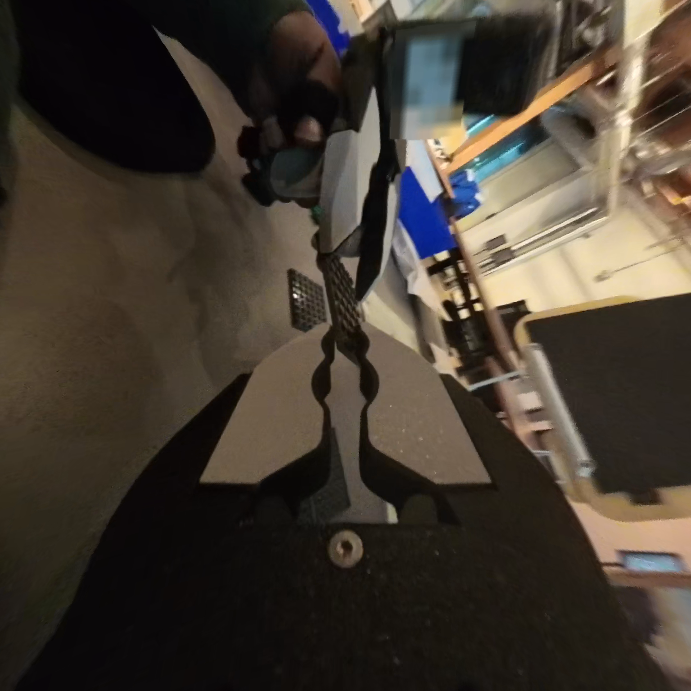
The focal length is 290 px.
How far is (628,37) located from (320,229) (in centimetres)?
481.5

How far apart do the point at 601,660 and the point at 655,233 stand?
5.847 metres

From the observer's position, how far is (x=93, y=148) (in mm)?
170

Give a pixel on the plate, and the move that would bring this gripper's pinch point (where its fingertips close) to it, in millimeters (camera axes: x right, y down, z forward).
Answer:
(342, 295), offset (-2, -15, -5)

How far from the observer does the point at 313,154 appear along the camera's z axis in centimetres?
15.4

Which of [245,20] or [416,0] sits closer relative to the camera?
[245,20]

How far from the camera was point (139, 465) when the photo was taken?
0.444 ft

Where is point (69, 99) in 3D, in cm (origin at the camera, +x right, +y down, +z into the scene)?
(-15.0, -13.4, 15.7)

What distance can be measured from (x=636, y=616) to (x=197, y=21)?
70.8cm

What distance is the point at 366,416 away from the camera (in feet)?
0.262

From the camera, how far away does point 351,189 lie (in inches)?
5.35

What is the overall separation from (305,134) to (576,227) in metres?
5.930

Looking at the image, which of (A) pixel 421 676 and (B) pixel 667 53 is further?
(B) pixel 667 53

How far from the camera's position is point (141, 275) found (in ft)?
0.551

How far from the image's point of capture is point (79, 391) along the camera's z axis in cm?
12.7

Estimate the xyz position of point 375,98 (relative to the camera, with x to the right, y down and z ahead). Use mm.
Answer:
(16, -130, 153)

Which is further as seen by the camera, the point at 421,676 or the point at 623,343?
the point at 623,343

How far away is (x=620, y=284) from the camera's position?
13.234 ft
